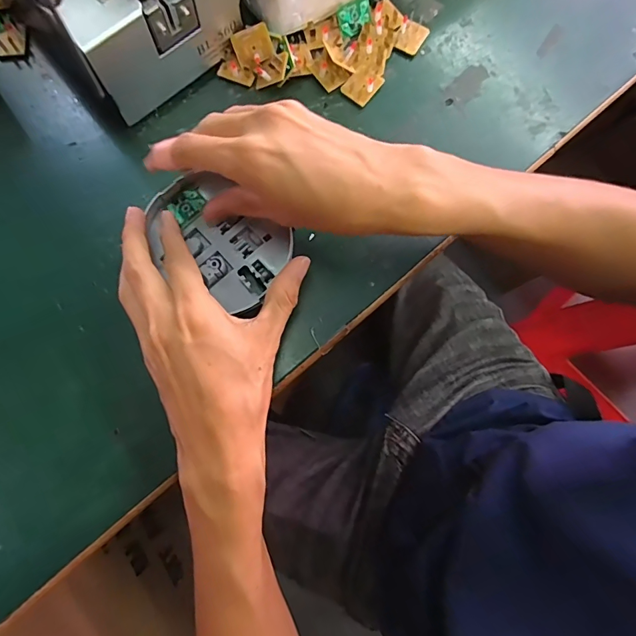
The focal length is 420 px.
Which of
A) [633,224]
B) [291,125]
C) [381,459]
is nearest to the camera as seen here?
[291,125]

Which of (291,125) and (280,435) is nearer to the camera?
(291,125)

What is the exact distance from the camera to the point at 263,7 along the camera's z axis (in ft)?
1.022

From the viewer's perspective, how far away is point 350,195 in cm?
22.9

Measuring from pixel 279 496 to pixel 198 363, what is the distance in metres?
0.293

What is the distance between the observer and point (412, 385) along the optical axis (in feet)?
1.670

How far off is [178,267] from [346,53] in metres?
0.228

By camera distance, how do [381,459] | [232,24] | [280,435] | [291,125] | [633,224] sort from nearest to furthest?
[291,125] → [633,224] → [232,24] → [381,459] → [280,435]

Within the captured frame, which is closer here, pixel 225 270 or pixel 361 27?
pixel 225 270

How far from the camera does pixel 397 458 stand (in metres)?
0.464

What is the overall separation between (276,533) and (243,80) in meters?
0.450

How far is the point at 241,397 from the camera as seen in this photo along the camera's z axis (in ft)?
0.796

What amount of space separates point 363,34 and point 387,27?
0.068 feet

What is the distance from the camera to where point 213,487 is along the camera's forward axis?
23.8 centimetres

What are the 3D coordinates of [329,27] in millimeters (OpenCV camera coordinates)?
(9, -242, 339)

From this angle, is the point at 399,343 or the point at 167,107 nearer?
the point at 167,107

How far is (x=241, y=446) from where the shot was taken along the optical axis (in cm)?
24.0

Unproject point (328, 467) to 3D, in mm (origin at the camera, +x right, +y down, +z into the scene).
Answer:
(11, 174, 489)

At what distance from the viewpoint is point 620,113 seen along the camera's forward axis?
2.167 feet

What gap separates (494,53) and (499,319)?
31.2 cm

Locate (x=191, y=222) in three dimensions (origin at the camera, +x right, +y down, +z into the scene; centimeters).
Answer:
(-9.1, -6.8, 29.3)

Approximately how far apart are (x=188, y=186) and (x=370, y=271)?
5.89 inches

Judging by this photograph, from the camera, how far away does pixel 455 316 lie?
21.33 inches
